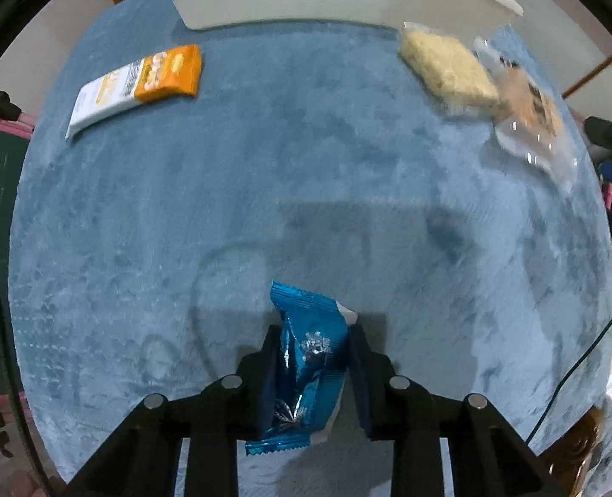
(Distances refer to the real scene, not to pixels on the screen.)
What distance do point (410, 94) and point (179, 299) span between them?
0.651 ft

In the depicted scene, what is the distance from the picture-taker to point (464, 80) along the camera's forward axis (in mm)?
128

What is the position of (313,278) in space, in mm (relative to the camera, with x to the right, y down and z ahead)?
(4, 15, 130)

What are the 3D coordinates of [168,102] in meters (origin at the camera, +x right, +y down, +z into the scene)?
(-0.097, -0.105, 0.146)

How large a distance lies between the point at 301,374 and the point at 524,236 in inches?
6.94

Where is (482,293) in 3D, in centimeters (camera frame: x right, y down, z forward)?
(10.7, 2.6, 13.2)

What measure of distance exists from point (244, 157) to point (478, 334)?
17.4 cm

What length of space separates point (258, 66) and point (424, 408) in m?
0.210

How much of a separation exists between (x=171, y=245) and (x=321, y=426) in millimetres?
117

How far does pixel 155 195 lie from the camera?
13.5 centimetres

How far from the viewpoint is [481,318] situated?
130 millimetres

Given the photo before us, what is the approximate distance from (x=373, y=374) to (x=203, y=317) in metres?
0.091

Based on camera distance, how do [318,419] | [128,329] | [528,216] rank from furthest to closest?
[528,216], [128,329], [318,419]

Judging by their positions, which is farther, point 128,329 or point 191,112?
point 191,112

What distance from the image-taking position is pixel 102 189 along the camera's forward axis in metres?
0.135

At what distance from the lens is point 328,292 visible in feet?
0.424

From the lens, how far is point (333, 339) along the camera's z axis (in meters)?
0.101

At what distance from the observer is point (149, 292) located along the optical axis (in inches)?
4.96

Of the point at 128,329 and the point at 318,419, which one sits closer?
the point at 318,419

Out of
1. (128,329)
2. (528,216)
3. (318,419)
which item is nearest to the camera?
(318,419)

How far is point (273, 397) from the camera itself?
78 millimetres

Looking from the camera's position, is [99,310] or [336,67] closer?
[99,310]

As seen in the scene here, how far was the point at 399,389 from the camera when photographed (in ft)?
0.215
